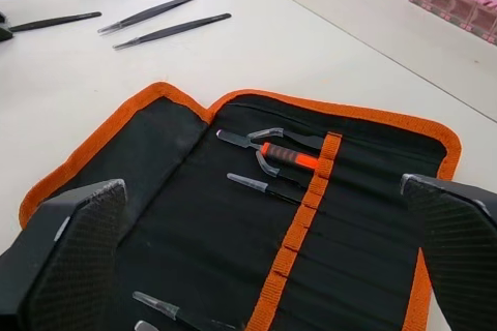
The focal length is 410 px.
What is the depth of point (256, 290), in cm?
19.8
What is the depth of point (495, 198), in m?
0.07
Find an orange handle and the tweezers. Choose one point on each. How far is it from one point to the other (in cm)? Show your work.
Orange handle: pixel (272, 151), depth ≈ 26.0 cm
Tweezers: pixel (171, 4), depth ≈ 40.4 cm
Gap in the image plane ≈ 17.2 cm
Depth gap = 40.4 - 26.0 = 14.4 cm
Straight-line distance = √(gap in the image plane² + depth gap²) = √(17.2² + 14.4²) = 22.4 cm
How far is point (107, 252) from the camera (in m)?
0.09
